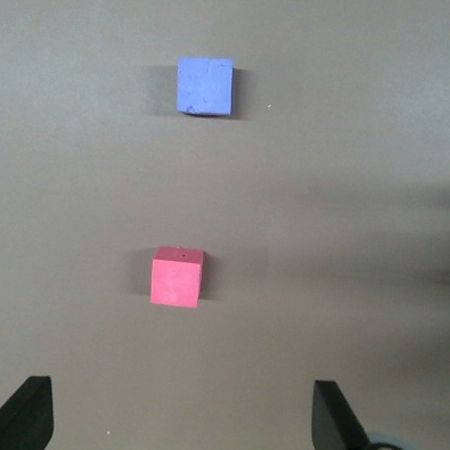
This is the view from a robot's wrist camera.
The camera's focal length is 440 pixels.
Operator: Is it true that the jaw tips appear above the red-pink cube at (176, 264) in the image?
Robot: no
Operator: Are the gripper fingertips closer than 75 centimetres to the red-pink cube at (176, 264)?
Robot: yes
